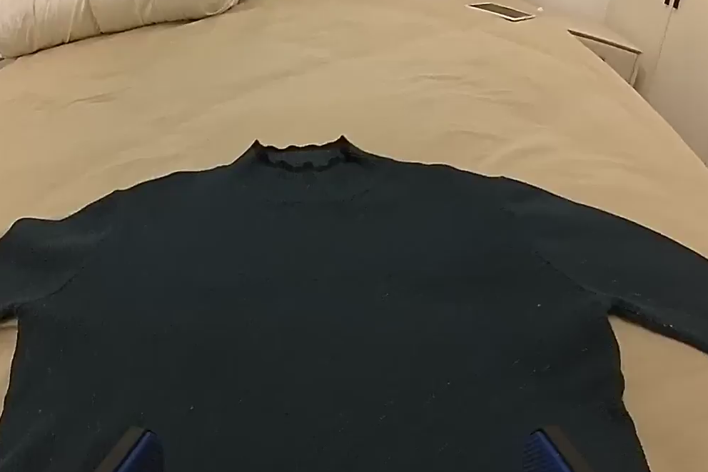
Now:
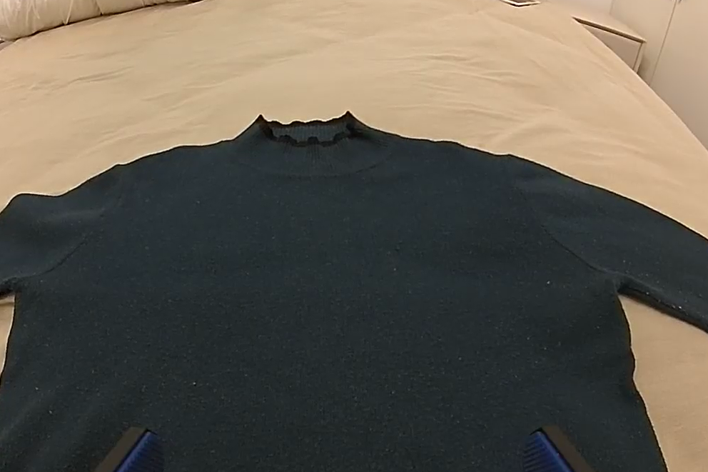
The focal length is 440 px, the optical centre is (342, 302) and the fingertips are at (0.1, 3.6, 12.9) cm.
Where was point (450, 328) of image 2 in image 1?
[441, 353]
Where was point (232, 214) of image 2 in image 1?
[229, 241]
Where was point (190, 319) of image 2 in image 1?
[190, 345]
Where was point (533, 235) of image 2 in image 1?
[523, 258]
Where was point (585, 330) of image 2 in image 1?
[574, 353]
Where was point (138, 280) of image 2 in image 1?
[139, 307]
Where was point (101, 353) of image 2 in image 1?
[103, 378]
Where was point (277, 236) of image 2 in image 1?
[273, 263]
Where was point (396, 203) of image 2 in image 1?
[389, 229]
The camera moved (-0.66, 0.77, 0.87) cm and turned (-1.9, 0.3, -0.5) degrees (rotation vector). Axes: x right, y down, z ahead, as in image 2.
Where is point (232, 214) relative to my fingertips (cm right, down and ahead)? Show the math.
Match in image 1: (229, 241)
Lens distortion: too large to triangulate
Depth ≈ 33.8 cm
Right of the camera ≈ -8.8 cm
Down from the camera ≈ -7.0 cm
Offset = (right, down, depth) - fingertips = (-8.8, -7.0, 33.8) - (0.1, 3.6, 12.9) = (-8.9, -10.6, 20.9) cm
Would closing now pinch that exact spot? no
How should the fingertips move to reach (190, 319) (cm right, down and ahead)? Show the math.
Match in image 1: (190, 345)
Lens distortion: too large to triangulate
Depth ≈ 27.9 cm
Right of the camera ≈ -10.1 cm
Down from the camera ≈ 1.1 cm
Offset = (right, down, depth) - fingertips = (-10.1, 1.1, 27.9) - (0.1, 3.6, 12.9) = (-10.2, -2.5, 15.0) cm
Would closing now pinch that exact spot? no
